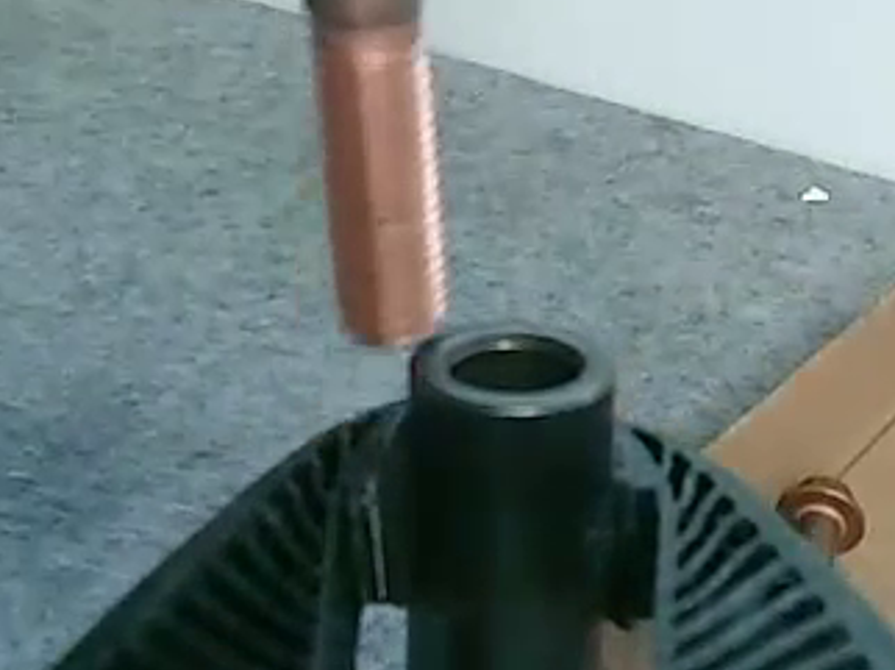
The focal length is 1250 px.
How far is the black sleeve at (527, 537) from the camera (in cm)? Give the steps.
True span ≈ 2.2 cm
Opposite edges: (373, 537), (615, 537)
Span in pixels = 615 - 373 = 242 px
Depth = focal length · true span / span in pixels = 1250 · 2.2 / 242 = 11.4 cm
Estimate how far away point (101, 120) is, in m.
0.501
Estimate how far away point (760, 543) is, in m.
0.103
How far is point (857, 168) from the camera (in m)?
0.504
